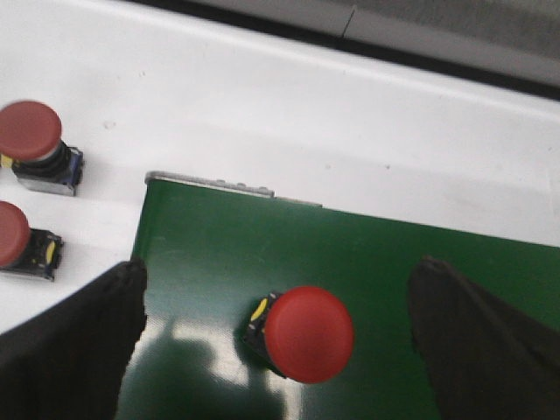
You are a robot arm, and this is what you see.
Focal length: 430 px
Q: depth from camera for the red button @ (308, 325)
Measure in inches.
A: Approximately 6.8 in.
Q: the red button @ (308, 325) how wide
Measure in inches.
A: I'd say 1.4 in.
